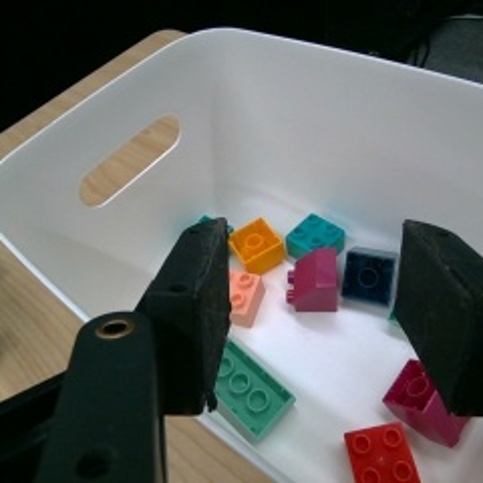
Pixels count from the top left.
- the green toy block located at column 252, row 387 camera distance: 258 mm
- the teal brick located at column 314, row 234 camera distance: 315 mm
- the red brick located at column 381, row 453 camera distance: 221 mm
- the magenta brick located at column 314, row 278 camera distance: 281 mm
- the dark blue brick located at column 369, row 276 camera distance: 291 mm
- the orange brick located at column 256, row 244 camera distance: 323 mm
